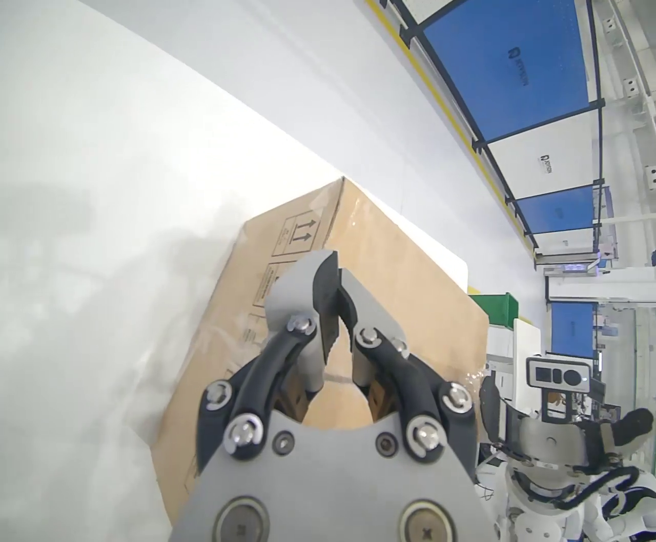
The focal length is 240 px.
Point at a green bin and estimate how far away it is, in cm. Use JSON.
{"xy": [502, 309], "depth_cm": 168.6}
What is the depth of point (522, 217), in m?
3.837
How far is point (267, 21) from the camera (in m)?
1.011
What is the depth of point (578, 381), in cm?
25.6
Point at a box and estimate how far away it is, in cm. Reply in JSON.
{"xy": [277, 242], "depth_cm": 19.2}
